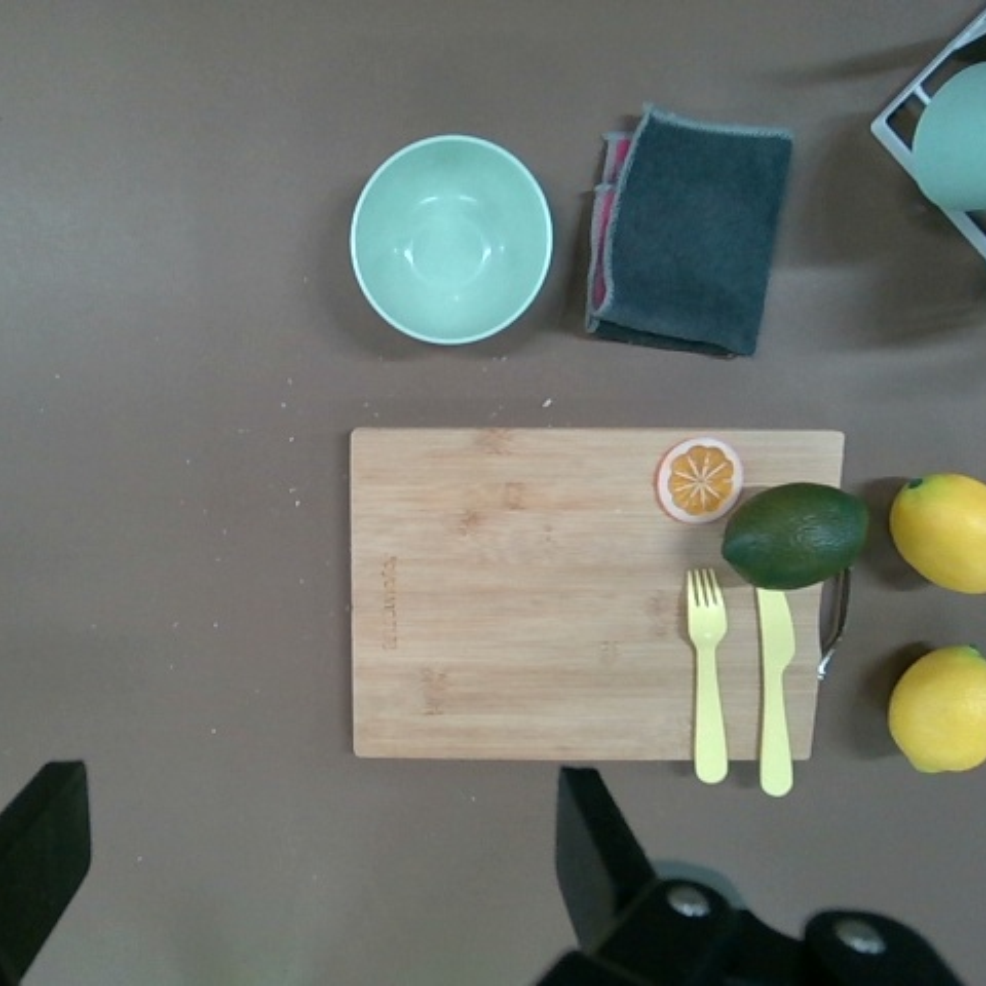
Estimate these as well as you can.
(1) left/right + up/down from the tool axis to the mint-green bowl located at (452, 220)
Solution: Right 0.059 m / up 0.194 m
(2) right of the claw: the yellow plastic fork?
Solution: Yes
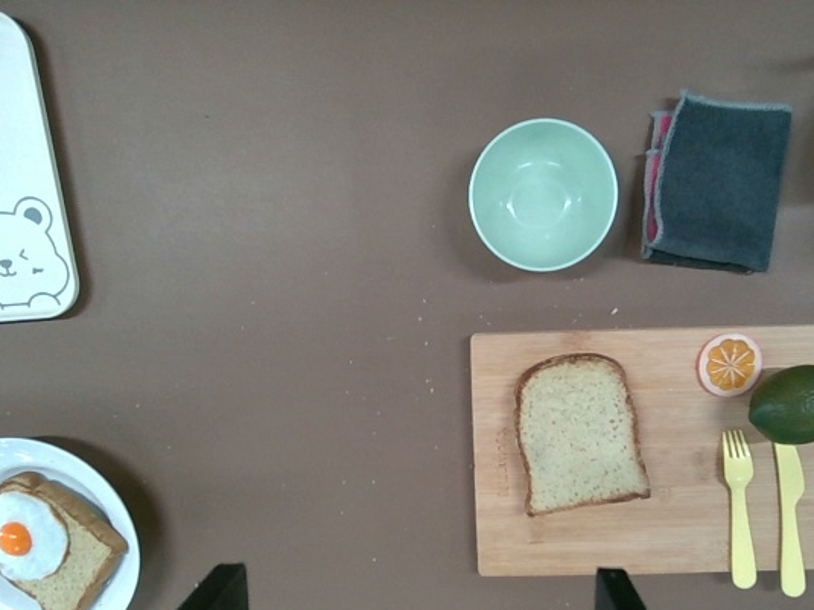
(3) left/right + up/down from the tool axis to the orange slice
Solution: Right 0.252 m / up 0.020 m
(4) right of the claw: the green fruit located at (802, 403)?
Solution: Yes
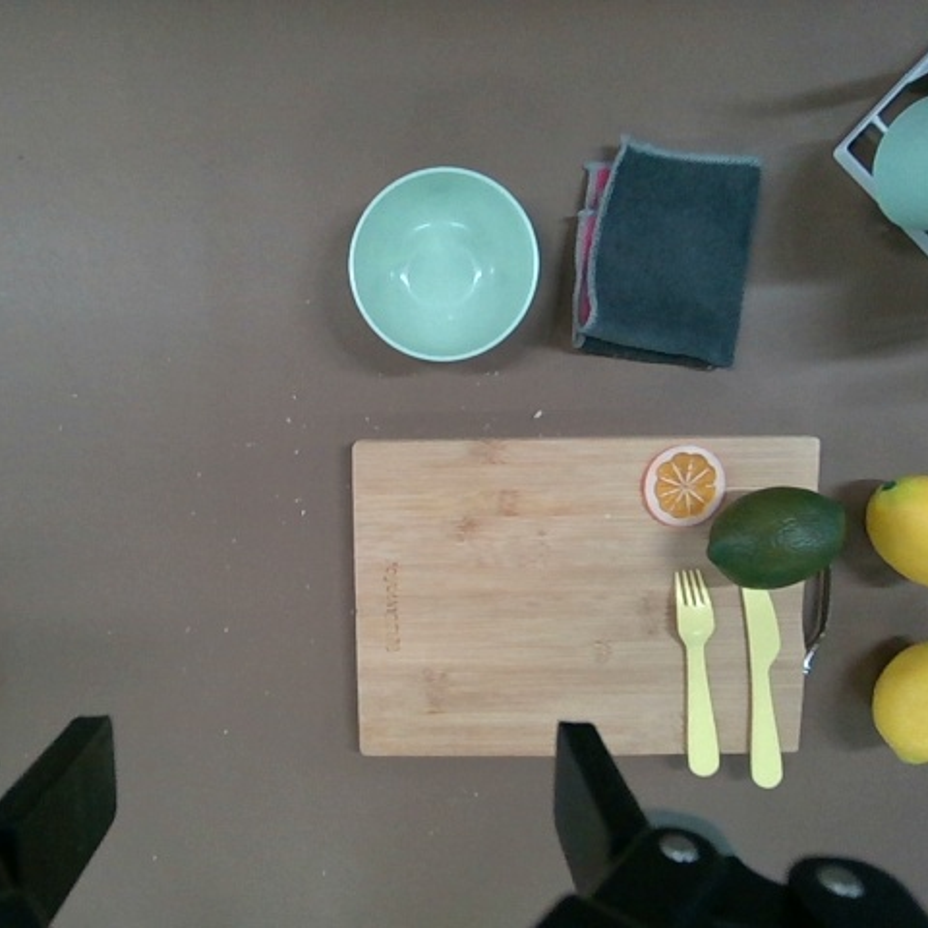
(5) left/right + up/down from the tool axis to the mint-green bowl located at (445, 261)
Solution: Right 0.051 m / up 0.158 m
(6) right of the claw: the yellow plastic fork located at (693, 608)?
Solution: Yes
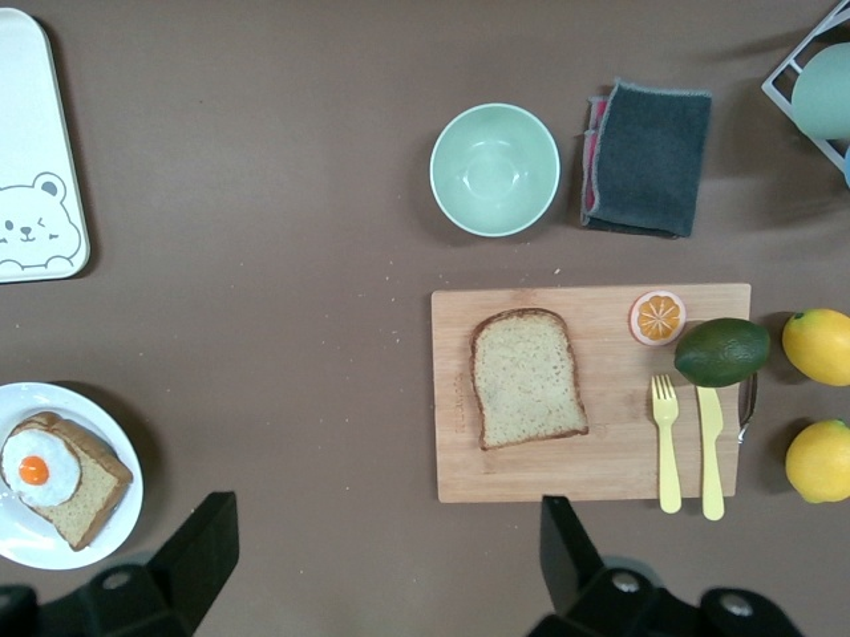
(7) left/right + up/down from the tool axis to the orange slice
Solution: Right 0.249 m / up 0.019 m
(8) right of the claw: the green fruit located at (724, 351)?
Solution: Yes
